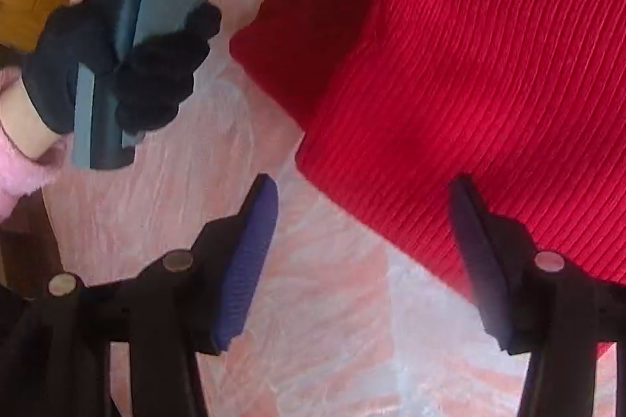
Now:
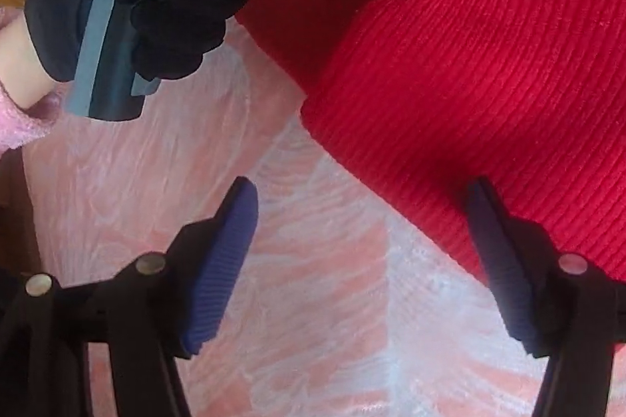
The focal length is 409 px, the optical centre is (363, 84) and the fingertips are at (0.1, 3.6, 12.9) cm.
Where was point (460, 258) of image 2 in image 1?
[448, 279]
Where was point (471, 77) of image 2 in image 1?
[447, 120]
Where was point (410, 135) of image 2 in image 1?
[394, 178]
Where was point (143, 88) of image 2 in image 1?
[131, 140]
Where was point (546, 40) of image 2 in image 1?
[517, 79]
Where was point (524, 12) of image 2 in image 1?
[495, 52]
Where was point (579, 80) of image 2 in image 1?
[549, 116]
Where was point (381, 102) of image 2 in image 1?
[365, 150]
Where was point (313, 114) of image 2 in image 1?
[307, 158]
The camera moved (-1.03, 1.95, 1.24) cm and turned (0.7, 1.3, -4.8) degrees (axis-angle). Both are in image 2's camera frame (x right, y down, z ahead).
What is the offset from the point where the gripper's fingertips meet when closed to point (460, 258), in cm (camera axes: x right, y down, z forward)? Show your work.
Match in image 1: (448, 279)
Lens distortion: large, but it has little effect on this depth
Corrected for the turn = (448, 279) rotated by (-0.7, -1.3, 4.8) degrees = (422, 290)
Shift in x = 422 - 460 = -38 px
Pixels from centre = 422 - 363 = 59 px
Depth = (focal length · move right - pixels from centre · move ahead) / shift = (409 · (-1.03) - 59 · 1.24) / (-38) = (-421.27 - 73.16) / (-38) = -494.43 / (-38) = 13.0 cm
Right of the camera ≈ 3.3 cm
Down from the camera ≈ 6.0 cm
Offset = (right, down, depth) - fingertips = (3.3, 6.0, 13.0) - (0.1, 3.6, 12.9) = (3.2, 2.4, 0.1) cm
If I closed now, would that point be between the fingertips? no
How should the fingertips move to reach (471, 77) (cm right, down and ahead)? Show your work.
Match in image 1: (447, 120)
Lens distortion: small
Corrected for the turn = (447, 120) rotated by (-0.7, -1.3, 4.8) degrees = (434, 131)
Shift in y = 131 - 77 = 54 px
Pixels from centre = 131 - 84 = 47 px
Depth = (focal length · move down - pixels from centre · move ahead) / shift = (409 · 1.95 - 47 · 1.24) / 54 = (797.55 - 58.28) / 54 = 739.27 / 54 = 13.7 cm
Right of the camera = (x - centre x) · depth / focal length = (471 - 363) · 13.7 / 409 = 3.6 cm
Down from the camera = (y - centre y) · depth / focal length = (77 - 84) · 13.7 / 409 = -0.2 cm
Offset = (right, down, depth) - fingertips = (3.6, -0.2, 13.7) - (0.1, 3.6, 12.9) = (3.5, -3.8, 0.8) cm
If I closed now, would that point be between the fingertips? no
